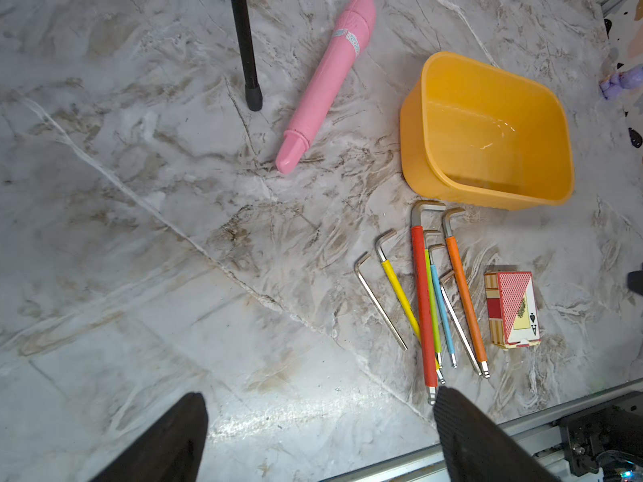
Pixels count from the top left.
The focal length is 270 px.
Depth comparison of the spot at pixel (127,401) and the spot at pixel (541,348): the farther is the spot at pixel (541,348).
The real-world distance between the spot at pixel (429,395) and the spot at pixel (287,319) is approximately 183 mm.
The image puts the spot at pixel (287,319) at a depth of 284 mm.
The spot at pixel (72,64) lies at roughly 259 mm from the camera.
